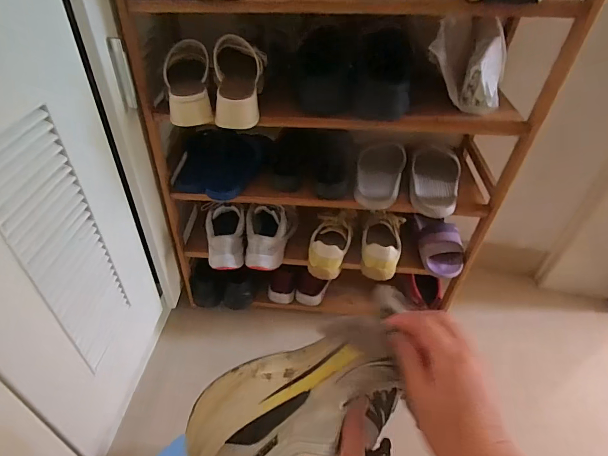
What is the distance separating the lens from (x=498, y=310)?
1.223 meters

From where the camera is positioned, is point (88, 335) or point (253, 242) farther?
point (253, 242)

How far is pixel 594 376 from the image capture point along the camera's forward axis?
3.460ft

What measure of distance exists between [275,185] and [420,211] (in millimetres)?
304

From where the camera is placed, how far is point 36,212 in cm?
48.2

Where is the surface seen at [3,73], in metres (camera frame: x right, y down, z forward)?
(-0.358, -0.184, 0.422)

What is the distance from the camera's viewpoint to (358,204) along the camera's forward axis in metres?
0.808

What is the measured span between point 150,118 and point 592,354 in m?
1.240

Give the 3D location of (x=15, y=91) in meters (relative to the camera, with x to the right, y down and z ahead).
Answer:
(-0.357, -0.170, 0.441)

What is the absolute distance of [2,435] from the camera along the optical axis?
468mm

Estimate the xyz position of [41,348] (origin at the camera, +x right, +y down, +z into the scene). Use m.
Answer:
(-0.381, 0.175, 0.520)

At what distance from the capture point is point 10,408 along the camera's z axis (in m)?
0.476

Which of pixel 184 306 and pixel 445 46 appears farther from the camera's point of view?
pixel 184 306

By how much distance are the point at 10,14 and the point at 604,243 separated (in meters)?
1.356

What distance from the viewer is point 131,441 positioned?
0.851 metres

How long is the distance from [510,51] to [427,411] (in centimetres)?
74.3

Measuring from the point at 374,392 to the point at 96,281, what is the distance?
0.519m

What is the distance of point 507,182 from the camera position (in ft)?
2.502

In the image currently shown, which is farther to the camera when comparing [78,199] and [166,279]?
[166,279]

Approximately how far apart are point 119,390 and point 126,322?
155 millimetres

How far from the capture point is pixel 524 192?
1.089 meters

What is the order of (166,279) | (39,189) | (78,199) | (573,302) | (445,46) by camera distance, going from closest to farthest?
1. (39,189)
2. (78,199)
3. (445,46)
4. (166,279)
5. (573,302)

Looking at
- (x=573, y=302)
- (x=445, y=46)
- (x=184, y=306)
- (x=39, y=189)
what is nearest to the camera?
(x=39, y=189)
